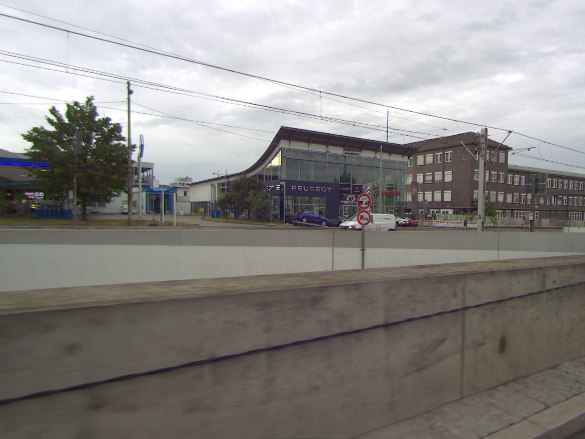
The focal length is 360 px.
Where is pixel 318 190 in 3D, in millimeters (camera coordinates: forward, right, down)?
(49713, 3610, -3861)

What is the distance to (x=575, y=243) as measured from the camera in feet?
72.8

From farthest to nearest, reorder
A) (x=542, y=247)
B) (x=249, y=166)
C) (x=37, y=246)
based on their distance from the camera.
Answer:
(x=249, y=166) → (x=542, y=247) → (x=37, y=246)

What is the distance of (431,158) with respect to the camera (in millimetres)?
74647

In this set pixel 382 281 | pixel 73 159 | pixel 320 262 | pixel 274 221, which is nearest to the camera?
pixel 320 262

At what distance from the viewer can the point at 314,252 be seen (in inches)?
513

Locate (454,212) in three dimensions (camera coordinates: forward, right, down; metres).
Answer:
(60.88, 27.99, -1.21)

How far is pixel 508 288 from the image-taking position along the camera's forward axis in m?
3.03

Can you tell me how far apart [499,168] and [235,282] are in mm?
75512

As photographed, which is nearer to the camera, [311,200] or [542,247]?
[542,247]

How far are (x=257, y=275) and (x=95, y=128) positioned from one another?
27.1 m

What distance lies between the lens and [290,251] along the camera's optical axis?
12.6m

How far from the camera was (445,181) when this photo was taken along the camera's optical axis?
71485 mm

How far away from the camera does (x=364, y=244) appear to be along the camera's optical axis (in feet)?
46.1

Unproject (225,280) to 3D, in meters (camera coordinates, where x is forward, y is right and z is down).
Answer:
(11.50, -2.11, 1.86)

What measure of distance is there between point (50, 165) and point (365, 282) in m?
29.0

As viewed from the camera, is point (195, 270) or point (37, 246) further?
point (195, 270)

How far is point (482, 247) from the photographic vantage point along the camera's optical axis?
1766 centimetres

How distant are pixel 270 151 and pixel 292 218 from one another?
33.5 ft

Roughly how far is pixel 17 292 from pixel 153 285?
121 inches

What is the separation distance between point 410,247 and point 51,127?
32.0 meters

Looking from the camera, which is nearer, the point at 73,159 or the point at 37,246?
the point at 37,246

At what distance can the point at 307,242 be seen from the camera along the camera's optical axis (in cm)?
1292
